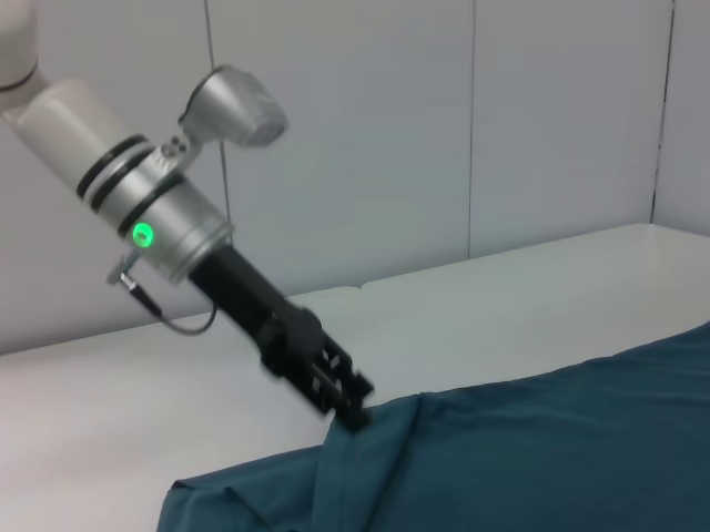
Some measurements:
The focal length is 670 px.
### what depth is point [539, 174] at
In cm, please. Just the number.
111.2

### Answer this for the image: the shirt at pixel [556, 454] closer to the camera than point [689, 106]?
Yes

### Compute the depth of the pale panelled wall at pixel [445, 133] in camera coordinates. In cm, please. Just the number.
100.4

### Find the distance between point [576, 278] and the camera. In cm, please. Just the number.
96.6

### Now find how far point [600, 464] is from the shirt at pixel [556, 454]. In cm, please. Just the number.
3.4

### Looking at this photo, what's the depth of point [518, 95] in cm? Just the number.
104.3

